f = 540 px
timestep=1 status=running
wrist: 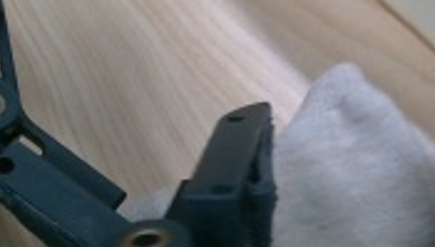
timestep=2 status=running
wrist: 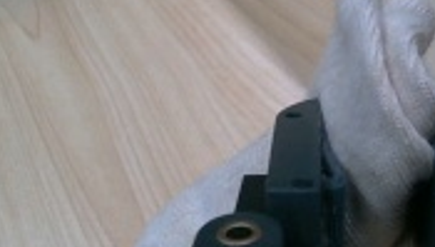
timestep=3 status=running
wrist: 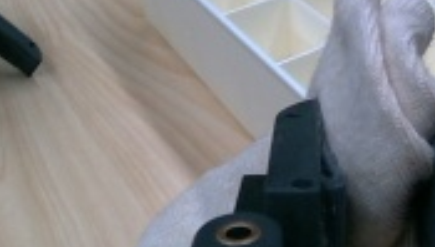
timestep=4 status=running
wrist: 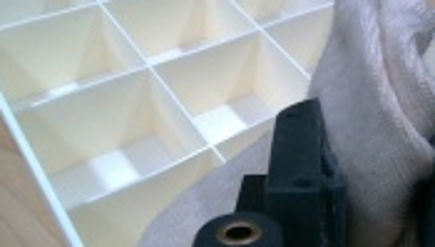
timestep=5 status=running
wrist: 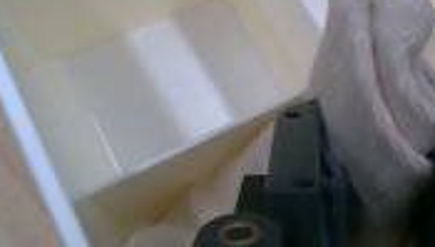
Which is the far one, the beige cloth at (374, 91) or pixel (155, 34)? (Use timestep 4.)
pixel (155, 34)

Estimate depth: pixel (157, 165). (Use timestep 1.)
16.1 cm

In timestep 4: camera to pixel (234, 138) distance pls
24.0 cm

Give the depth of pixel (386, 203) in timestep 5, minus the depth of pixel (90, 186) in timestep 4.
-19.4 cm

